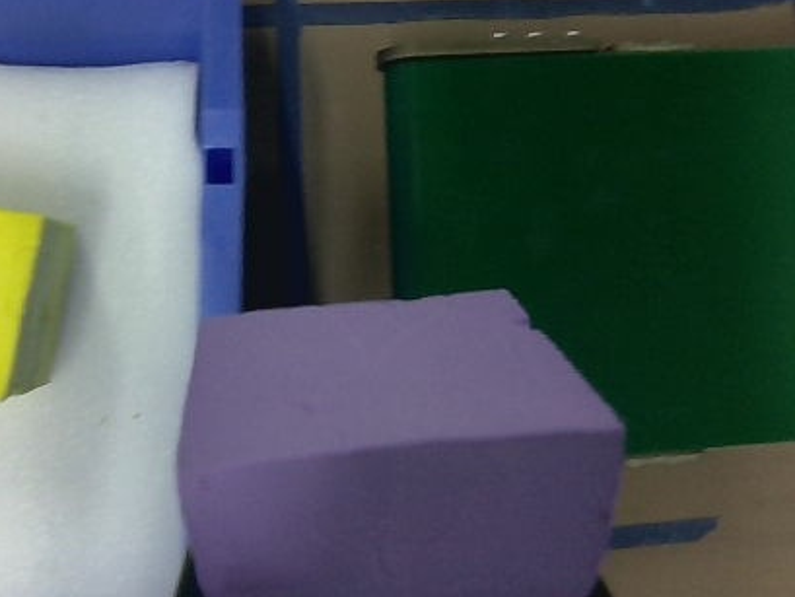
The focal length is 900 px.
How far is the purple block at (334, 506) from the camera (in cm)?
12.0
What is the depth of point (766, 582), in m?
0.402
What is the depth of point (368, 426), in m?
0.122
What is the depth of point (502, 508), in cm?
12.1
